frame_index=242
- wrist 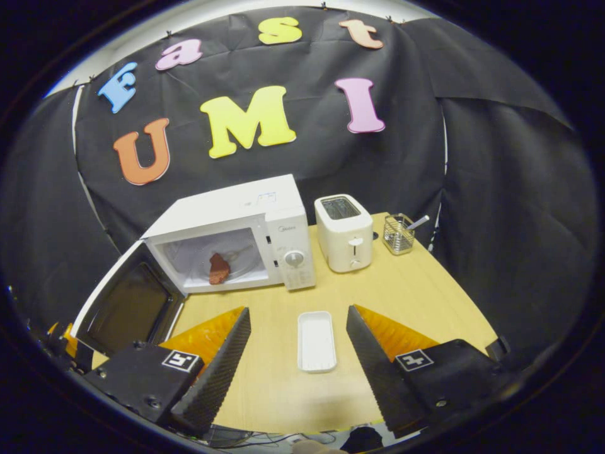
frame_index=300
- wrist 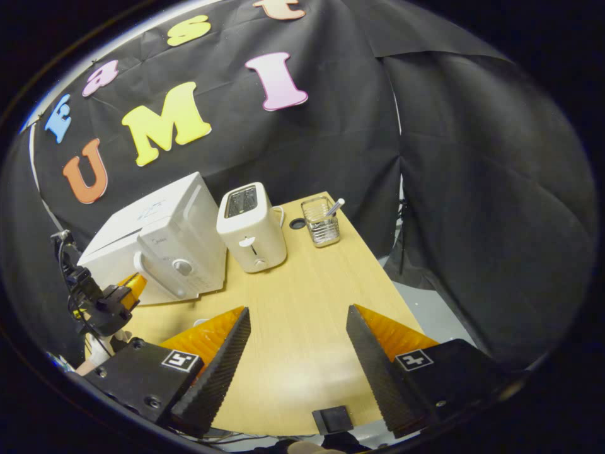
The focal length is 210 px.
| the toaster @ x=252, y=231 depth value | 43 centimetres |
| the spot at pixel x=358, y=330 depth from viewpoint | 11 centimetres |
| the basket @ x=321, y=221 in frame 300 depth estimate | 52 centimetres |
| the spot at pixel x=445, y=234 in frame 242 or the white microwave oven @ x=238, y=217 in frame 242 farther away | the spot at pixel x=445, y=234 in frame 242 |
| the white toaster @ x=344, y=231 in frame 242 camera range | 49 centimetres |
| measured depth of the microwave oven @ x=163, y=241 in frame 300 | 34 centimetres |
